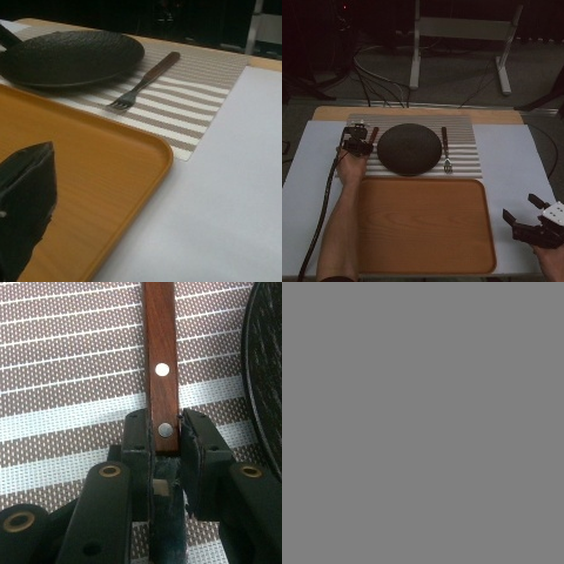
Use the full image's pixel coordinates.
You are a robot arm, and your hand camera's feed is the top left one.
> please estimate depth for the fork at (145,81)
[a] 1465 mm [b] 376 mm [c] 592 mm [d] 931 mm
b
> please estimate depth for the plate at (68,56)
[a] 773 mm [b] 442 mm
b
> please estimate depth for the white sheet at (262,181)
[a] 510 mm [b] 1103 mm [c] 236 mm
c
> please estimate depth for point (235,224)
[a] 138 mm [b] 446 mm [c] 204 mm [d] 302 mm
c
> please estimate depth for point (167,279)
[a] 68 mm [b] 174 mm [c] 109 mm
b
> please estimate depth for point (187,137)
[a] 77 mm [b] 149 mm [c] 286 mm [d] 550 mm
c
